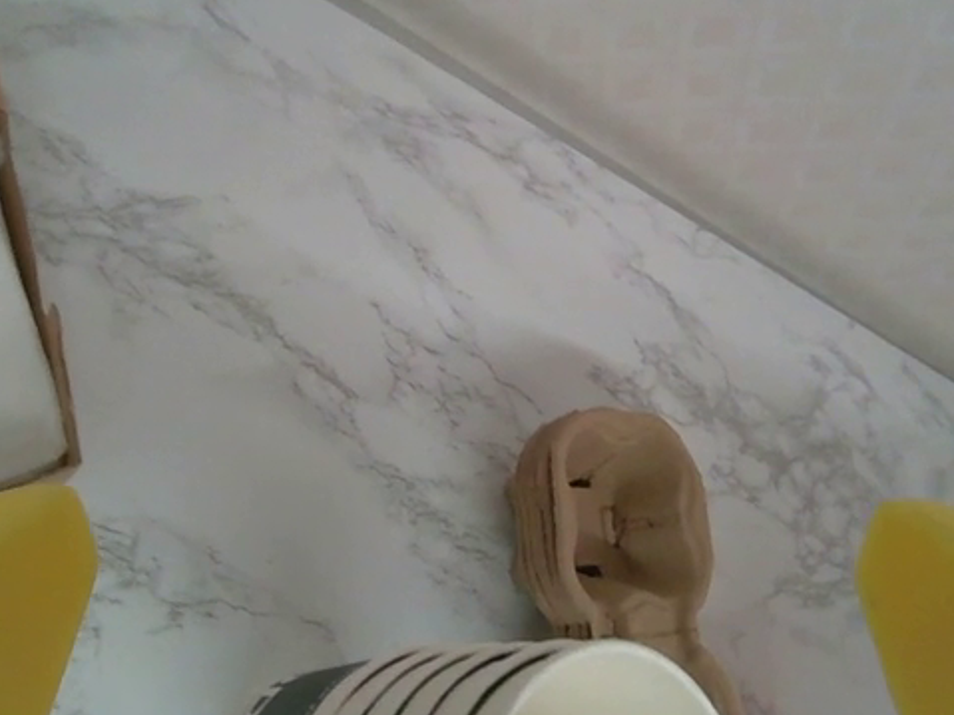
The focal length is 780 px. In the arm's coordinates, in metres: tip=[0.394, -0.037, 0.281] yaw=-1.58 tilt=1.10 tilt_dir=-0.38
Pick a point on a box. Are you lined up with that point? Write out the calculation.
Box: at (26, 238)
Spot straight below the gripper: (72, 625)
Error right in the picture: about -0.053 m
Error up in the picture: about 0.141 m
Picture right, in the arm's axes = (cos(yaw), sin(yaw)) = (cos(-1.58), sin(-1.58)) = (-0.009, -1.000)
Picture up, in the arm's axes = (-sin(yaw), cos(yaw)) = (1.000, -0.009)
Move = error right * picture right + error up * picture up = -0.053 * (-0.009, -1.000) + 0.141 * (1.000, -0.009) = (0.141, 0.052) m
New position = tip + move = (0.394, -0.037) + (0.141, 0.052) = (0.535, 0.015) m
Length of the move = sqrt(0.141^2 + 0.052^2) = 0.150 m
Lined up (within 0.02 m)? 0.150 >= 0.02, so no
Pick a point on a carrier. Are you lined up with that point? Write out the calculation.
Carrier: at (610, 524)
Spot straight below the gripper: (72, 625)
Error right in the picture: about 0.252 m
Error up in the picture: about 0.061 m
Picture right, in the arm's axes = (cos(yaw), sin(yaw)) = (cos(-1.58), sin(-1.58)) = (-0.009, -1.000)
Picture up, in the arm's axes = (-sin(yaw), cos(yaw)) = (1.000, -0.009)
Move = error right * picture right + error up * picture up = 0.252 * (-0.009, -1.000) + 0.061 * (1.000, -0.009) = (0.059, -0.253) m
New position = tip + move = (0.394, -0.037) + (0.059, -0.253) = (0.453, -0.290) m
Length of the move = sqrt(0.059^2 + (-0.253)^2) = 0.260 m
Lined up (within 0.02 m)? 0.260 >= 0.02, so no
